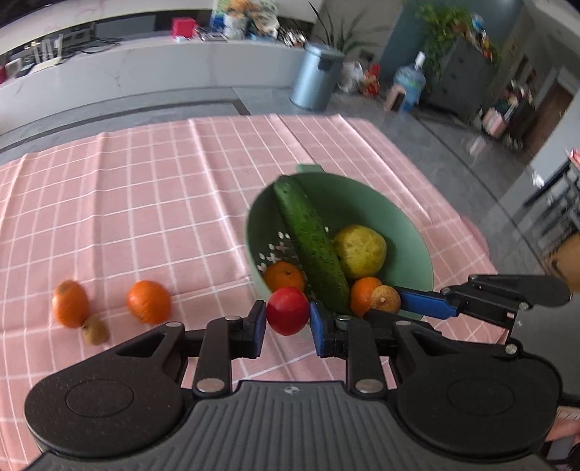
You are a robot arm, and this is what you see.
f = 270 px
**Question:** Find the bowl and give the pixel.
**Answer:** column 416, row 238

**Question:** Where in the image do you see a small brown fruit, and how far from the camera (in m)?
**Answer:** column 94, row 329, 0.187 meters

